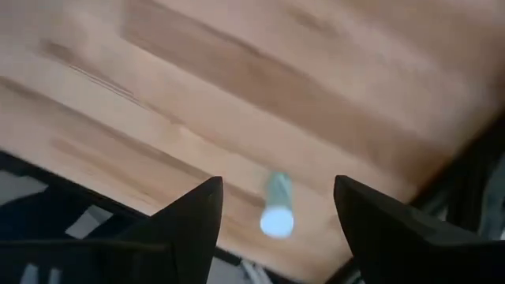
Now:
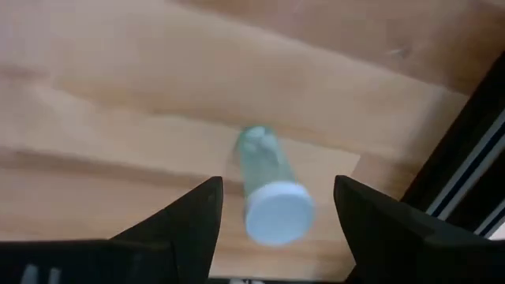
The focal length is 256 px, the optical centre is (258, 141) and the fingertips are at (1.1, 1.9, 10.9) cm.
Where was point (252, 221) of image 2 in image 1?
[264, 223]
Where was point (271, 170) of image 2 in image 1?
[283, 198]
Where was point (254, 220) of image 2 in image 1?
[265, 223]
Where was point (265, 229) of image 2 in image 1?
[272, 230]
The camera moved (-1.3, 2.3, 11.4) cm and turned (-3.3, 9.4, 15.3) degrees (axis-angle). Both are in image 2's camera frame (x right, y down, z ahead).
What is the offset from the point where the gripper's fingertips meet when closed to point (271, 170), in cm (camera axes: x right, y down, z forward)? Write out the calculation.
In image 1: (283, 198)
Lens distortion: small, but the point shifts too little to triangulate reliably
Depth ≈ 10.5 cm
Right of the camera = (x - centre x) × depth / focal length = (271 - 258) × 10.5 / 256 = 0.5 cm
Down from the camera = (y - centre y) × depth / focal length = (170 - 141) × 10.5 / 256 = 1.2 cm
Offset = (right, down, depth) - fingertips = (0.5, 1.2, 10.5) - (1.1, 1.9, 10.9) = (-0.6, -0.7, -0.4) cm
Between the fingers? yes
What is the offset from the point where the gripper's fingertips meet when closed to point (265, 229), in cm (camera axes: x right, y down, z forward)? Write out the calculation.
In image 1: (272, 230)
Lens distortion: small, but the point shifts too little to triangulate reliably
Depth ≈ 9.8 cm
Right of the camera = (x - centre x) × depth / focal length = (265 - 258) × 9.8 / 256 = 0.3 cm
Down from the camera = (y - centre y) × depth / focal length = (229 - 141) × 9.8 / 256 = 3.4 cm
Offset = (right, down, depth) - fingertips = (0.3, 3.4, 9.8) - (1.1, 1.9, 10.9) = (-0.8, 1.5, -1.1) cm
Between the fingers? maybe
